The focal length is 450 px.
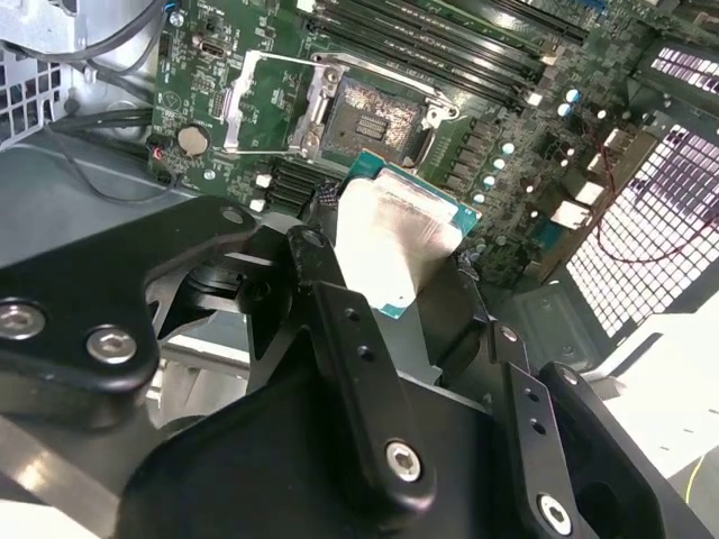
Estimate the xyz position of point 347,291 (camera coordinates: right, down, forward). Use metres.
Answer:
(-0.002, 0.005, 0.092)

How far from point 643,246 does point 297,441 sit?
261 mm

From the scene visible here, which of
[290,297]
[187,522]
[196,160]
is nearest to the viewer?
[187,522]

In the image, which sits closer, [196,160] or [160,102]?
[160,102]

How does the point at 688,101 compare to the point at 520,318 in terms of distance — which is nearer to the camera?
the point at 688,101

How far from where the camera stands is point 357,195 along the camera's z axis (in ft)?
0.461

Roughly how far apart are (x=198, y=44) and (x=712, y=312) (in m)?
0.311

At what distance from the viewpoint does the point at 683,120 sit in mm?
254

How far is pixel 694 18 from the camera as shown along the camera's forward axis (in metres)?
0.197

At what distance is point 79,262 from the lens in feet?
0.237

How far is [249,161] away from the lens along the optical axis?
0.320 meters

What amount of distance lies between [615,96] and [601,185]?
0.058 meters

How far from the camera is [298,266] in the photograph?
0.322 ft

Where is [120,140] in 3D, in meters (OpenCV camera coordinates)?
(-0.176, -0.094, 0.329)

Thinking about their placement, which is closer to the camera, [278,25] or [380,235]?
[380,235]

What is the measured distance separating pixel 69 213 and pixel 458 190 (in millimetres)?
259

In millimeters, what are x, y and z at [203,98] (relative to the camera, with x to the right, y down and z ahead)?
(-102, -112, 295)

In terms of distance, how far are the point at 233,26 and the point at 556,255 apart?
0.271 metres

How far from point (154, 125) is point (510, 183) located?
25.5 cm

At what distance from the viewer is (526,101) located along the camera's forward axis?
0.275 meters

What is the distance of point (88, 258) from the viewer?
73mm

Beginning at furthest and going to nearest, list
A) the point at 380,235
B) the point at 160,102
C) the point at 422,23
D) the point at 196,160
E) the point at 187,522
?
the point at 196,160 → the point at 160,102 → the point at 422,23 → the point at 380,235 → the point at 187,522

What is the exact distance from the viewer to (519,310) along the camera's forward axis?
0.316 meters
